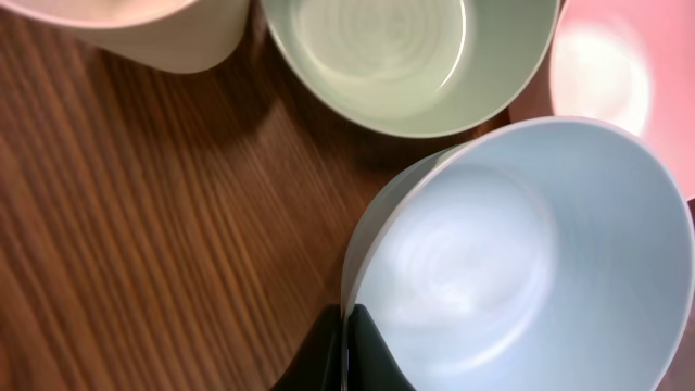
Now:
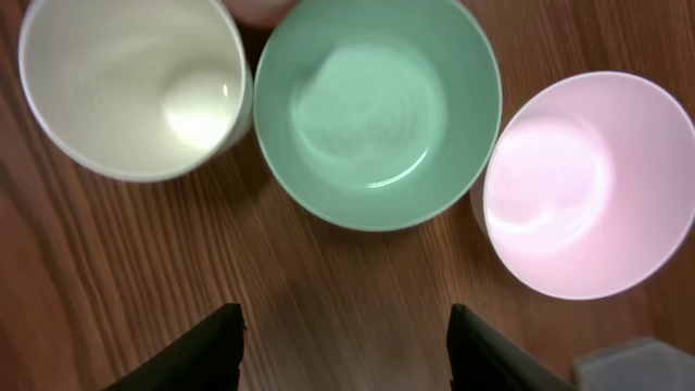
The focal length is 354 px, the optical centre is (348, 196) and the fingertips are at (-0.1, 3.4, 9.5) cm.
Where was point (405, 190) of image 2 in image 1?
[433, 111]
